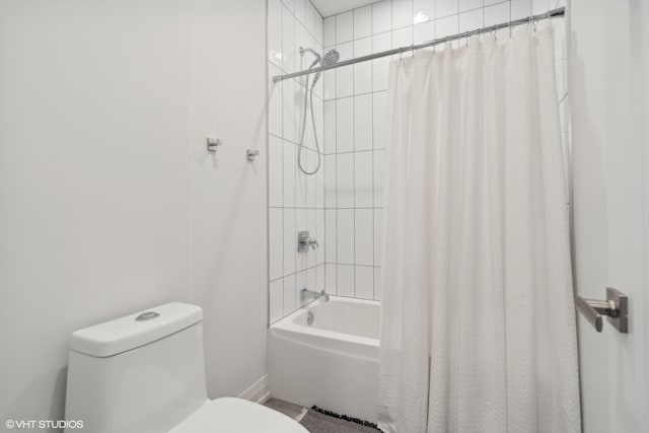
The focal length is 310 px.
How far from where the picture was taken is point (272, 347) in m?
1.83

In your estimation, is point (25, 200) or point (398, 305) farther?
point (398, 305)

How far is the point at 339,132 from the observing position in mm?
2451

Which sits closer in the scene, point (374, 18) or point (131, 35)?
point (131, 35)

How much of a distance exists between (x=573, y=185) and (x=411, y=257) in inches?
26.7

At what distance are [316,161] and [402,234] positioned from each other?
1135 mm

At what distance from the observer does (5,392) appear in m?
0.80

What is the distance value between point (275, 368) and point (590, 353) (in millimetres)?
1471

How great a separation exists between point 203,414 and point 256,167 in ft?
3.83

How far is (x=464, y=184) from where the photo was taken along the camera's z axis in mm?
1336

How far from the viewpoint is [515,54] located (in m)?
1.27

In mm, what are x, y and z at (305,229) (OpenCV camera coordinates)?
(-135, 95, 2240)

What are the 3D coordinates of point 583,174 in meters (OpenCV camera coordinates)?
(0.87, -0.14, 1.04)

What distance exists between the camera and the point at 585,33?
3.16 feet

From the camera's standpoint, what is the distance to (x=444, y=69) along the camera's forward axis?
4.61ft

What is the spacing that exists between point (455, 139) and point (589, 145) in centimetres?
50

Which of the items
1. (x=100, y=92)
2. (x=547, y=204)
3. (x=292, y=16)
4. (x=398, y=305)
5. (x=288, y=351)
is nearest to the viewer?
(x=100, y=92)

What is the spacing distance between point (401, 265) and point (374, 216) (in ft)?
2.88

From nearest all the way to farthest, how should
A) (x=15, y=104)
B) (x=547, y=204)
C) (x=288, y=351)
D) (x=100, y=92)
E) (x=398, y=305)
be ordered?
(x=15, y=104), (x=100, y=92), (x=547, y=204), (x=398, y=305), (x=288, y=351)

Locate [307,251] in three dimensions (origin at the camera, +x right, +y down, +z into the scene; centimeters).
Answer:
(-12, 26, 226)

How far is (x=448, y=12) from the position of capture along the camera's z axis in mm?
2158

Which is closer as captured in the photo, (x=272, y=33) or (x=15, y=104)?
(x=15, y=104)

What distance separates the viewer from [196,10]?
1.37 meters
